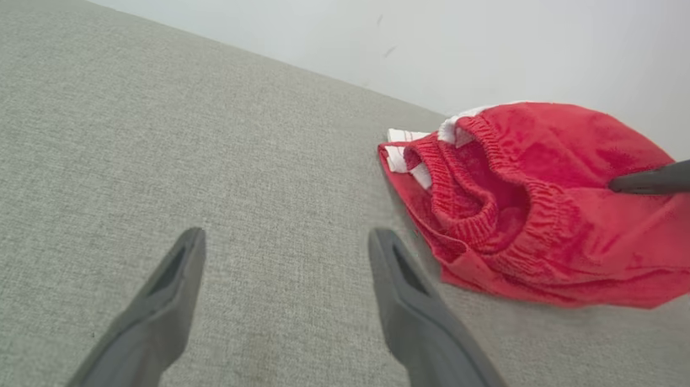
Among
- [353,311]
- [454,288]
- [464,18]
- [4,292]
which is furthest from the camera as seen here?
[464,18]

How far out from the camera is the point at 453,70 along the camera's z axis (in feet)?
2.08

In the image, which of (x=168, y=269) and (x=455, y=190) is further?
(x=455, y=190)

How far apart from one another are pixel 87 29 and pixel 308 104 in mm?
189

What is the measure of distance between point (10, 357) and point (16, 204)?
0.232ft

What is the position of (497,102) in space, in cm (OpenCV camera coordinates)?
(23.2, -14.1, 67.5)

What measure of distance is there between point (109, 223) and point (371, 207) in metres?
0.15

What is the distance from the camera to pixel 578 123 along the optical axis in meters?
0.28

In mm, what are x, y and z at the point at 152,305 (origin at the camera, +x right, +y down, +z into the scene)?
(-38, 23, 77)

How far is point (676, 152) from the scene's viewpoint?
0.78m

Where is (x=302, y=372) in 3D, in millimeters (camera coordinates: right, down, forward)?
(-17, 72, 164)

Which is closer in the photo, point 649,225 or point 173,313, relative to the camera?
point 173,313

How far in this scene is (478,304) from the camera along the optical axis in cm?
23.3

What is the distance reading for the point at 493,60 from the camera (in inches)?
24.81

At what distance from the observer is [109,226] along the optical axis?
17.2cm

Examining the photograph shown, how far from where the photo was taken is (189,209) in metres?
0.20

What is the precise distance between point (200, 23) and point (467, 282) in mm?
486

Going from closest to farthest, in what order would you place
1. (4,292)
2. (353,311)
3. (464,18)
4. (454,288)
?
(4,292) → (353,311) → (454,288) → (464,18)

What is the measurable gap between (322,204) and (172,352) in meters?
0.16

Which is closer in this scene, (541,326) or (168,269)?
(168,269)

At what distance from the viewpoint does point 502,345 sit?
22.1cm

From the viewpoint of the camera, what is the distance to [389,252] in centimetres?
9.4

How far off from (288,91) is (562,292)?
238 millimetres
